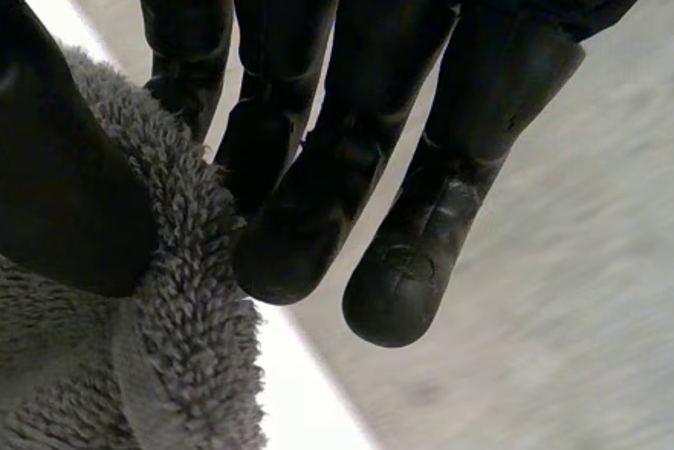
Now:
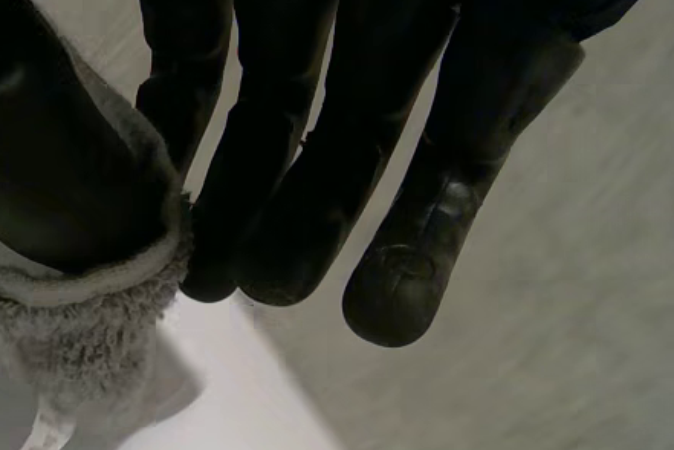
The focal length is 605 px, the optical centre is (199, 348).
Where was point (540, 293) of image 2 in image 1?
out of view
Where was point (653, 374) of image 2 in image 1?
out of view
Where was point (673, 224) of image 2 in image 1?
out of view
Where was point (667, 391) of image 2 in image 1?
out of view
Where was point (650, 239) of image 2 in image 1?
out of view
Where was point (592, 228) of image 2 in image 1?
out of view
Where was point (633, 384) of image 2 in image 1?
out of view
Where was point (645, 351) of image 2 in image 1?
out of view
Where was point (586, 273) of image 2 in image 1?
out of view
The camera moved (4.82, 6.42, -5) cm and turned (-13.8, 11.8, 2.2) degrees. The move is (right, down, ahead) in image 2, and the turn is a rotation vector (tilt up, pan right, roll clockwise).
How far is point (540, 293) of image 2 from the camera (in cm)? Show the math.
In image 1: out of view, so can't triangulate
Estimated depth ~ 58.2 cm
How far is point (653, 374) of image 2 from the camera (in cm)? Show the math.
In image 1: out of view, so can't triangulate
Estimated depth ~ 56.7 cm
